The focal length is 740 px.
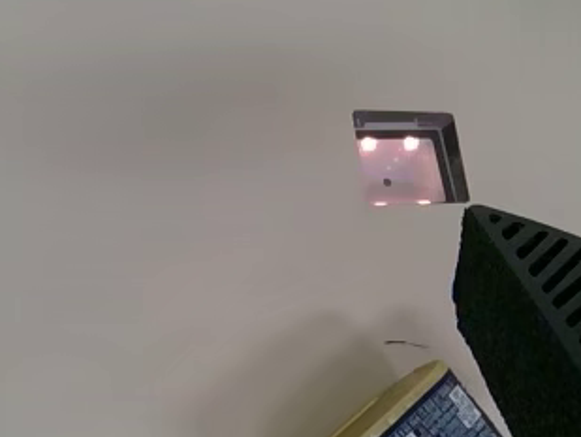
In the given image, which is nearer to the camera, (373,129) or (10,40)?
(10,40)

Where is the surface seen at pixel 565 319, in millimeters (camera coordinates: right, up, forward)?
(35, -13, 96)

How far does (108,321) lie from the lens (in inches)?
12.06

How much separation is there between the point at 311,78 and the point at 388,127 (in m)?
0.048

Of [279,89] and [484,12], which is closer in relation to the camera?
[279,89]

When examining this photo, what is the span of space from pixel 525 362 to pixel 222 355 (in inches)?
9.05

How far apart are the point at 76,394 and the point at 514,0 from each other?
34.0cm

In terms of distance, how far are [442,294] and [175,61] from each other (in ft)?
0.576

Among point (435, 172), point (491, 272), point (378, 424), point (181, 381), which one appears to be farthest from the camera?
point (435, 172)

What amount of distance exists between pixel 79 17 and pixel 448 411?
0.239 metres

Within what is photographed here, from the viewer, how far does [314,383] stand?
1.094 ft

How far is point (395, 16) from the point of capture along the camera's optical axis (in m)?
0.412

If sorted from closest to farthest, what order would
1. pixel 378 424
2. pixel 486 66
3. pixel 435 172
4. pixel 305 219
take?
pixel 378 424 < pixel 305 219 < pixel 435 172 < pixel 486 66

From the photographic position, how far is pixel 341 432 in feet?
1.065

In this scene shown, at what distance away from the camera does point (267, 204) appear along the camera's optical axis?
0.350 m

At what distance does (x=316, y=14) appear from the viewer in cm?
39.1

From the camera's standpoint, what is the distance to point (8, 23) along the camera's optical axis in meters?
0.325

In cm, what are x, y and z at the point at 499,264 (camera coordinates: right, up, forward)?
(3.2, -0.7, 11.3)

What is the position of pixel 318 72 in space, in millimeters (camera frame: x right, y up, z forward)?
(14, 76, 382)

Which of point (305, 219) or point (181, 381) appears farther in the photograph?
point (305, 219)

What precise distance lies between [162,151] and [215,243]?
0.049m

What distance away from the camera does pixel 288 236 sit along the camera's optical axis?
34.9 cm

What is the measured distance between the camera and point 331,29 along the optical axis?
15.45 inches
